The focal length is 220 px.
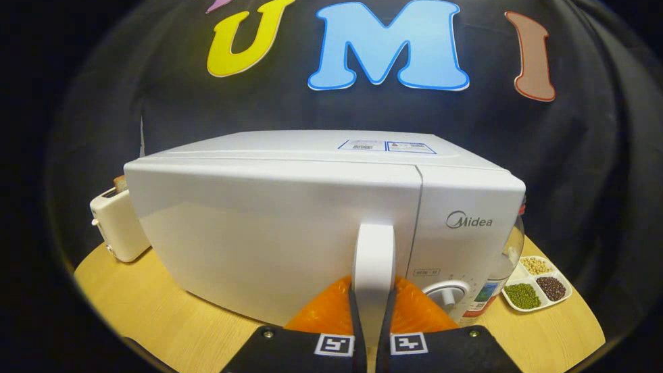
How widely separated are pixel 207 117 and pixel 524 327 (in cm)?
89.3

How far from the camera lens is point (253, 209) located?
0.420 feet

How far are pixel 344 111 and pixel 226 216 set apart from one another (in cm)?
39.4

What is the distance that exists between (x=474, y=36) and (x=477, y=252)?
1.704 ft

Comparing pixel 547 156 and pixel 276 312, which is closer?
pixel 276 312

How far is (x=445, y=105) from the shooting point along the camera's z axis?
382 millimetres

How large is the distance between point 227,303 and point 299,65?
54.6 cm

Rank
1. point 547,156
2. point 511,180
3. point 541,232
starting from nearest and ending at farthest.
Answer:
point 511,180
point 547,156
point 541,232

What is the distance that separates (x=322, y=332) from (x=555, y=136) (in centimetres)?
60.7

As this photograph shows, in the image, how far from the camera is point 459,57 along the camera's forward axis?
1.088 ft

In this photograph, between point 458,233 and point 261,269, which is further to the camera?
point 261,269

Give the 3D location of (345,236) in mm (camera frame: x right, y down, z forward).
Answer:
(7, 32, 121)

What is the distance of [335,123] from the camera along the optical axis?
47.3cm

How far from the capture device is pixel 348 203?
0.368 feet

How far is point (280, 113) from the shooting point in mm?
508

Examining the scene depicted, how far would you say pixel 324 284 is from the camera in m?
0.14

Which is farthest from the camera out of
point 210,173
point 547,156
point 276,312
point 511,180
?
point 547,156

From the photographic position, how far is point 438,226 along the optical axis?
4.17 inches

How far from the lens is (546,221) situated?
1.196 feet

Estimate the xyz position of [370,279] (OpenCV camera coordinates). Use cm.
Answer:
(1.8, 5.3, 10.0)

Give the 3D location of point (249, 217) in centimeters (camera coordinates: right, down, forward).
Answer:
(-5.2, 2.2, 13.2)

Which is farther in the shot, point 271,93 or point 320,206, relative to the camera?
point 271,93

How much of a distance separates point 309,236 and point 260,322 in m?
0.22
